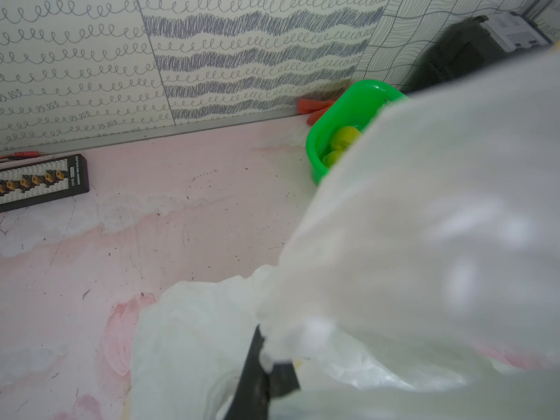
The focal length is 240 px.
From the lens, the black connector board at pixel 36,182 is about 0.377m away.
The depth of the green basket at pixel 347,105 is 0.487m.
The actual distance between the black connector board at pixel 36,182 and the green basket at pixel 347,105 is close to 0.583m.
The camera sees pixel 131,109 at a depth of 0.437m.
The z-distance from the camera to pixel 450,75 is 0.524m.
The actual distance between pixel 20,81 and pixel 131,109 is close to 0.149m.
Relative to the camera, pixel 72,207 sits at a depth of 0.391m.
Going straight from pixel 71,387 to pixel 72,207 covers 0.255m.
